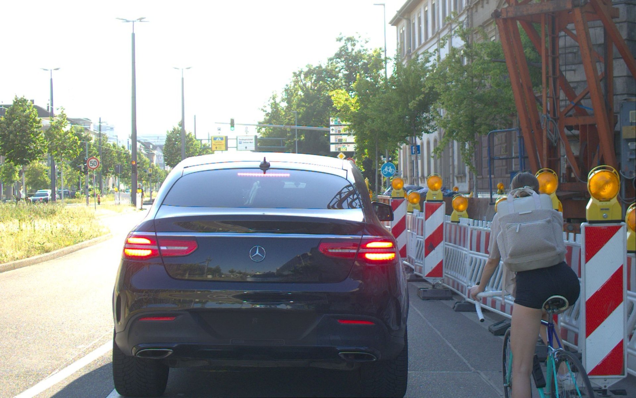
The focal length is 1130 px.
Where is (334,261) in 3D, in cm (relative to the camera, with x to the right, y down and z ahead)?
(12, 41, 696)

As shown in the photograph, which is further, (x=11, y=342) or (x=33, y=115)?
(x=33, y=115)

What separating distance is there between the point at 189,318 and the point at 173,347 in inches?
8.1

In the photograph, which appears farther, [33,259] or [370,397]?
[33,259]

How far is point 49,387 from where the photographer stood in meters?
8.36

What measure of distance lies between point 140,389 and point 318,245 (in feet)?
5.45

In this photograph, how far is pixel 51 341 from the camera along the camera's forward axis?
1075 cm

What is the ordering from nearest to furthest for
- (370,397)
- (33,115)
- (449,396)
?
(370,397) → (449,396) → (33,115)

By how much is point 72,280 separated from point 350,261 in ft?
36.2

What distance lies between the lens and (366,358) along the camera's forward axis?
7.07 m

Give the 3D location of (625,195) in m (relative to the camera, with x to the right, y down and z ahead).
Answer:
(4.16, 0.01, 15.25)

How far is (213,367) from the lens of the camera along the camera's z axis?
781cm

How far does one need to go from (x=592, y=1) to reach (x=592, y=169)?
2.31m

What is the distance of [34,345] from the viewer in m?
10.5

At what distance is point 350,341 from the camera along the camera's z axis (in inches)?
276

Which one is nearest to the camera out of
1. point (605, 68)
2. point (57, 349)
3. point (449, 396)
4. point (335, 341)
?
point (335, 341)

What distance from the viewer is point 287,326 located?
22.8 feet

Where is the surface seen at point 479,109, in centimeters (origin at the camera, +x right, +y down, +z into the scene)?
(441, -229, 3052)

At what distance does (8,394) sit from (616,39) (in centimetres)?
1193

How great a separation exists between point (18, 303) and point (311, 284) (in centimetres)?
789

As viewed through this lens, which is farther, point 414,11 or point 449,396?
point 414,11

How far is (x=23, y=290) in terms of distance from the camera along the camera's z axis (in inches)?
621

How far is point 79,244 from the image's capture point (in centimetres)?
2501
